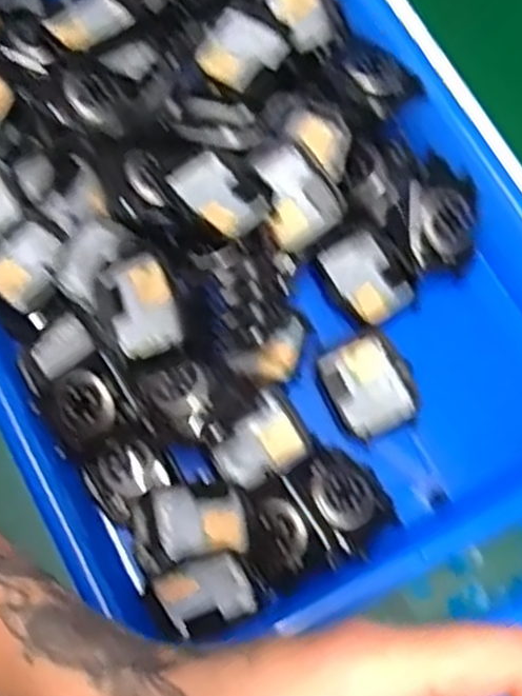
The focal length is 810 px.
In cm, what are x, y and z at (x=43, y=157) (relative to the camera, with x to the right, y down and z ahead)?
(-9.8, -8.4, 37.1)

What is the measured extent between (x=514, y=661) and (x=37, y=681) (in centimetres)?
13.8

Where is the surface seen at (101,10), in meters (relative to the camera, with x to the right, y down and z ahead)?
(-0.073, -0.152, 0.387)

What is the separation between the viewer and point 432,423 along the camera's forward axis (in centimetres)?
36.4

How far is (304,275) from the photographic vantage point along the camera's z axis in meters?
0.379

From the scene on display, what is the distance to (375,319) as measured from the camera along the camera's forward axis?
369 millimetres

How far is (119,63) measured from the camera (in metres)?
0.389

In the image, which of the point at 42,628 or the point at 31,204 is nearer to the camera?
the point at 42,628

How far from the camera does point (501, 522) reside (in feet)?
1.076

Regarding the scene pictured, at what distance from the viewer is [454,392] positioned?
0.369 metres

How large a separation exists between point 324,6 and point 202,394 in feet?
0.641

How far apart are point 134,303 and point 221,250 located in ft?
0.142

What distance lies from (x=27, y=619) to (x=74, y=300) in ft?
0.483

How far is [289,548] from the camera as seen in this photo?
0.320 m

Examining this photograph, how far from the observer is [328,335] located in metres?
0.370

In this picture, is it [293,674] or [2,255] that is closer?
[293,674]

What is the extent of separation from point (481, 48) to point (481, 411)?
67.1 cm

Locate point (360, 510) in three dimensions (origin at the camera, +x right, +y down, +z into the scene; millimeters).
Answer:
(41, 67, 333)

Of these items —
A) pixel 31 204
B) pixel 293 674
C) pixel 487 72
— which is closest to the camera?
pixel 293 674

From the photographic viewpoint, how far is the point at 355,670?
0.696 ft

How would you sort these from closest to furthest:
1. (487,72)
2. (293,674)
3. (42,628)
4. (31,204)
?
(293,674) → (42,628) → (31,204) → (487,72)

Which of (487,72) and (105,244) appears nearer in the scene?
(105,244)

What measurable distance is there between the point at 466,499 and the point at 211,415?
0.113m
